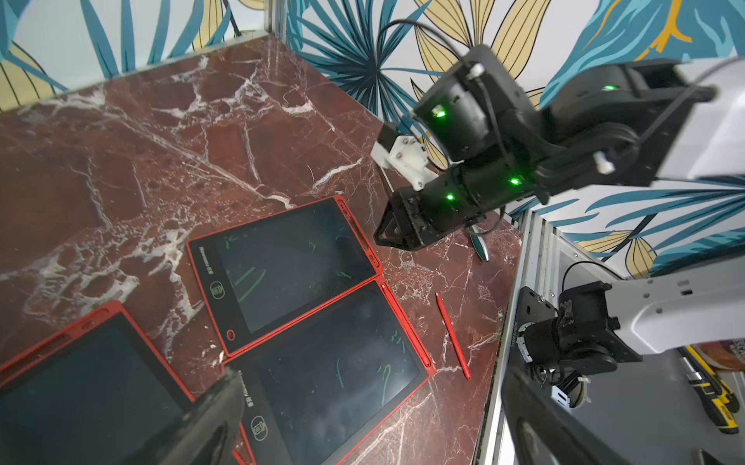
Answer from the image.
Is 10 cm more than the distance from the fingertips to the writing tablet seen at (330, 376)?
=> no
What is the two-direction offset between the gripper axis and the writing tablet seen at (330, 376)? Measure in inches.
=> 1.9 in left, then 7.6 in down
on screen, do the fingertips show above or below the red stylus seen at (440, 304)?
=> below
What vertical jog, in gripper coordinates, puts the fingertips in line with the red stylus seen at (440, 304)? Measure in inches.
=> 7.6 in down
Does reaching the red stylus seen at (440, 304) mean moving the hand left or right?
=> right
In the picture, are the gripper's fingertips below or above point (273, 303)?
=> below
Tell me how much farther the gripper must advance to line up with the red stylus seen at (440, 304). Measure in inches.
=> 10.0 in
